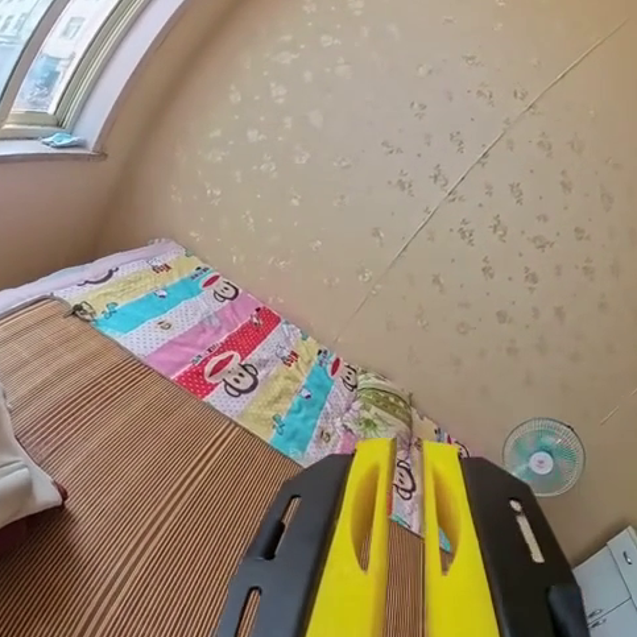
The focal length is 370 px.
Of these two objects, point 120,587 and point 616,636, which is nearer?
point 120,587

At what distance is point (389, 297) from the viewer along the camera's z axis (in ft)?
6.122

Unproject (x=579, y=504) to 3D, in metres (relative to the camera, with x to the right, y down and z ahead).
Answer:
(1.673, 1.112, 1.757)

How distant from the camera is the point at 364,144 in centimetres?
176.5

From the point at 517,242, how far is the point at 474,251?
220 millimetres

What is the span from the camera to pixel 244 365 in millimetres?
1485

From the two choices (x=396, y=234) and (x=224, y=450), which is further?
(x=396, y=234)

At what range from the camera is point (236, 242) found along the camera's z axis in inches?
79.77

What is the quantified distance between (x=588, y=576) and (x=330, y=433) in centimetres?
218.1

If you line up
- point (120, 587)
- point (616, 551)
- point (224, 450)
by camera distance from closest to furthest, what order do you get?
point (120, 587)
point (224, 450)
point (616, 551)

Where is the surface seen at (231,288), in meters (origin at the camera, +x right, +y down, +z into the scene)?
(-0.457, -0.171, 2.014)

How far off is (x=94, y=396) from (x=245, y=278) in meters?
1.174

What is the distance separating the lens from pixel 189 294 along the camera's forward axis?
175.3 centimetres

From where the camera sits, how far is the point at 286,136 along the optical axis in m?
1.850

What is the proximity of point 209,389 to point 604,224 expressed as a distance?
1916mm

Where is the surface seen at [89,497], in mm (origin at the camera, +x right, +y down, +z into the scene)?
(-536, 339, 701)

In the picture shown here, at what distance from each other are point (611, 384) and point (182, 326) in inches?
84.90

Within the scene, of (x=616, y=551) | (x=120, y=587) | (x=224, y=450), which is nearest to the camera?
(x=120, y=587)

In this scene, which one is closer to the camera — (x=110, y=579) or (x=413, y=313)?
(x=110, y=579)

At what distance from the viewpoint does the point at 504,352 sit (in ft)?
5.758

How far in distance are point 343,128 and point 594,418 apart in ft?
6.716

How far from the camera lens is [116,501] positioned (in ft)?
2.386

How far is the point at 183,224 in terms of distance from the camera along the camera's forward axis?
2088 millimetres
